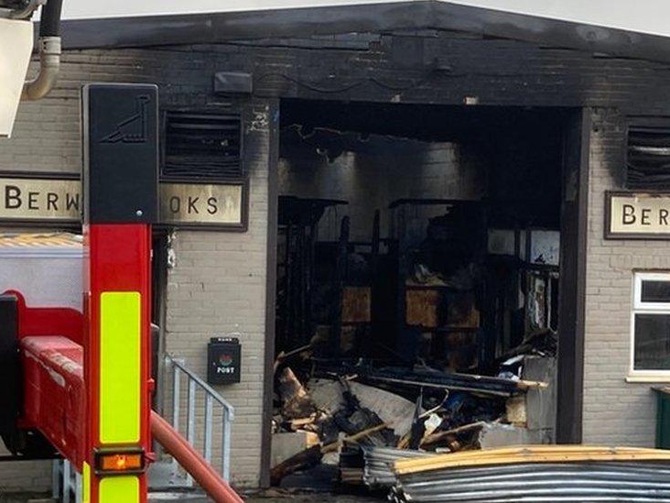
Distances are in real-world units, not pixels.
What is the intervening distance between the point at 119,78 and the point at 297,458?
403 cm

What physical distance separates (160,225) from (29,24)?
309 inches

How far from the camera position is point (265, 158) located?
465 inches

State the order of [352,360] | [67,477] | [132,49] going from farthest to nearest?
[352,360], [132,49], [67,477]

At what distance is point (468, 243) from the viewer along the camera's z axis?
15841mm

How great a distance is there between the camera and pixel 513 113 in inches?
520

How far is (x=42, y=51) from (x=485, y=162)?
1269 centimetres

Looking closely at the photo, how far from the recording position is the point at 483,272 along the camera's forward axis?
1562 centimetres

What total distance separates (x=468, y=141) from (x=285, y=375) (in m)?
4.30

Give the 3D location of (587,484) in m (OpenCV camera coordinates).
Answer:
(2.15, 1.98, 10.75)

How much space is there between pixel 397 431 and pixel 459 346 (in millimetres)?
2601

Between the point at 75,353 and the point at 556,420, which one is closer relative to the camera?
the point at 75,353

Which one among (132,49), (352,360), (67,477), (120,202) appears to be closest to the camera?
(120,202)

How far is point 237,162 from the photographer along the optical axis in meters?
11.7

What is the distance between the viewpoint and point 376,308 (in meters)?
16.4

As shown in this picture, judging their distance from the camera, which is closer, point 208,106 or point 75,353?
point 75,353

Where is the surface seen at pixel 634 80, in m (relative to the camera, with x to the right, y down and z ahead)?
(2.89, -1.65, 12.18)

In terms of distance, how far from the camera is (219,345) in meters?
11.6

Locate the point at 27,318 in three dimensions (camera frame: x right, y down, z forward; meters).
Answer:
(-1.02, 0.22, 4.23)

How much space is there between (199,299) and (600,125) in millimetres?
4181

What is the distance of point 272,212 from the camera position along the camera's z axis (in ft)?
38.8

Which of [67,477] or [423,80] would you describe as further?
[423,80]

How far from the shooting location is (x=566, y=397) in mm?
12462
